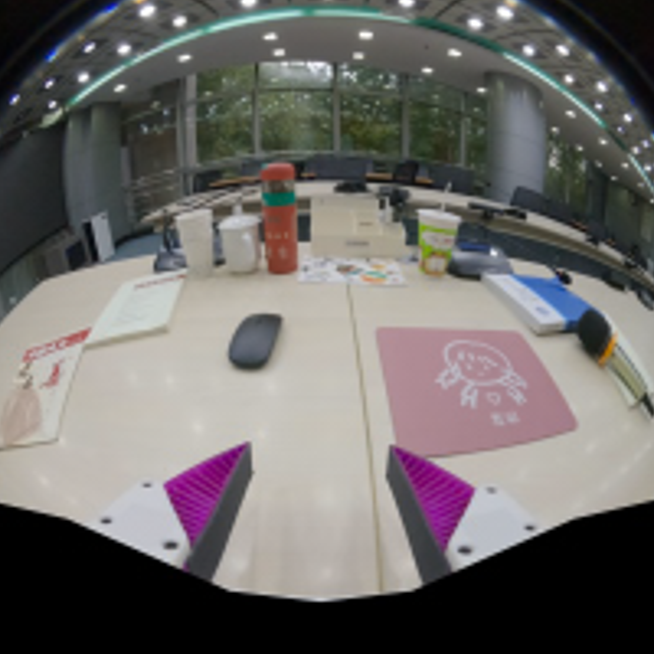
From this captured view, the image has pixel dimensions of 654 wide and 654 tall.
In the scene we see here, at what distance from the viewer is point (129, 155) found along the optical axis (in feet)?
11.82

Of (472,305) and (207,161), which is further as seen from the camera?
(207,161)

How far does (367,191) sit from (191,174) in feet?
13.72

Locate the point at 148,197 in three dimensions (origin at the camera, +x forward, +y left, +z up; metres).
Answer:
(4.216, 3.337, 2.507)

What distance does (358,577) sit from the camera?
145 millimetres

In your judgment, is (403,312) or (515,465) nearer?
(515,465)

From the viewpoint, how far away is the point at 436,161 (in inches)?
179.76

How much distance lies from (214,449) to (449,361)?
299mm

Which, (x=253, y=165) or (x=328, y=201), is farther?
(x=253, y=165)

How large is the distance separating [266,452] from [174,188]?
551.5cm

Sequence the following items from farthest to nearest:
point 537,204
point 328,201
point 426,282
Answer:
1. point 537,204
2. point 328,201
3. point 426,282

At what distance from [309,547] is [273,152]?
17.426ft

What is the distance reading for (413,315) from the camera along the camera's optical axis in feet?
1.46

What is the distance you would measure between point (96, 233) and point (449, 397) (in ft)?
15.33

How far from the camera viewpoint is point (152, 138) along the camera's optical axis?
3.58 meters

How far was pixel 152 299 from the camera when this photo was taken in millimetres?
477

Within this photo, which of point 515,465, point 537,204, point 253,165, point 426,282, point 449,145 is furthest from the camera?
point 449,145

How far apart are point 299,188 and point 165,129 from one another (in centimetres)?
413.7

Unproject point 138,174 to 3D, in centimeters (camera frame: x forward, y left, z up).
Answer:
(391.3, 350.6, 294.7)

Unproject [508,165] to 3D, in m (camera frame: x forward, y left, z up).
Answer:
(2.894, -2.559, 2.326)

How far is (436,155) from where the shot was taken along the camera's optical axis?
448.9cm

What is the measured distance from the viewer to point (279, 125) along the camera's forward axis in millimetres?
4002

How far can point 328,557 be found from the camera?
0.525 feet
